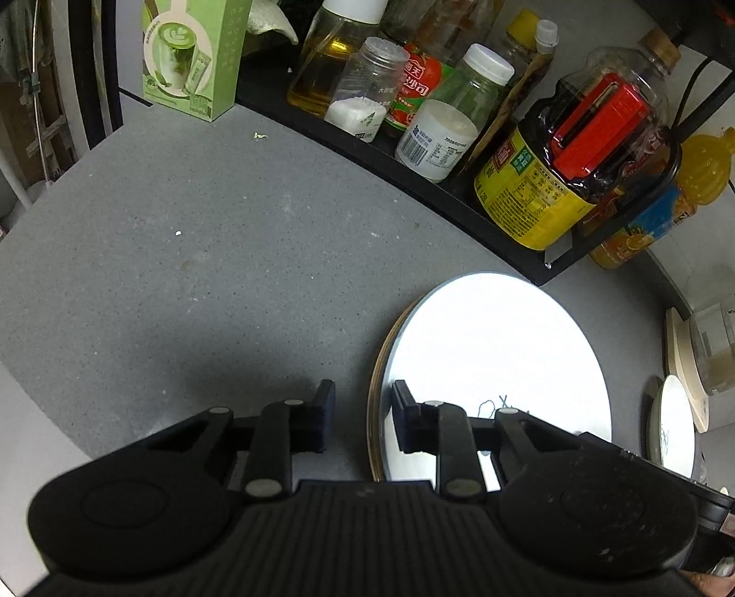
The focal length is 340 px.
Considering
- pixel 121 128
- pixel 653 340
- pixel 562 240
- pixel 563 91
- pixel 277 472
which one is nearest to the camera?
pixel 277 472

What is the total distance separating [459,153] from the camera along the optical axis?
0.840ft

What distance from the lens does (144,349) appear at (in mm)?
164

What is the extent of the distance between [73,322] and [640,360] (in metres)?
0.58

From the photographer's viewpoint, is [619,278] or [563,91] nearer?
[563,91]

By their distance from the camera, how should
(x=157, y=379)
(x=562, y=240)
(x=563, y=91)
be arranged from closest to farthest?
(x=157, y=379)
(x=563, y=91)
(x=562, y=240)

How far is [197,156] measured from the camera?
0.744 ft

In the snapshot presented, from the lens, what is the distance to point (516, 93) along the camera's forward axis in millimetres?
219

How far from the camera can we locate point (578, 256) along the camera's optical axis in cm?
25.3

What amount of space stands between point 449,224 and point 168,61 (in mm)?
285

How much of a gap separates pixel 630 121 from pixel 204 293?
0.992 ft

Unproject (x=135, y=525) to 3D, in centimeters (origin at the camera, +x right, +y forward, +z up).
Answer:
(-4.0, 4.0, -3.9)

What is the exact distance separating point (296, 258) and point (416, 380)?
0.360 feet

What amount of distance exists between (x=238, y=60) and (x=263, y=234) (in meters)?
0.16

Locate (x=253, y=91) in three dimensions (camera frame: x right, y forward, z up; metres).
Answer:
(-0.099, 0.252, 0.191)

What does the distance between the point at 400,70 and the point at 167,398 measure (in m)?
0.27

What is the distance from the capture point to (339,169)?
270 mm

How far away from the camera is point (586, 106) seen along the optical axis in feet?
0.57

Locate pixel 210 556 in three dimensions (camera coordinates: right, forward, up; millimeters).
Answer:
(-24, 38, -39)

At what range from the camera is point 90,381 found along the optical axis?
5.65 inches

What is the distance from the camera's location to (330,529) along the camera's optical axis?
0.157 ft

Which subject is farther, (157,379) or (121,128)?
(121,128)

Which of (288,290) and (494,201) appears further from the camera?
(494,201)
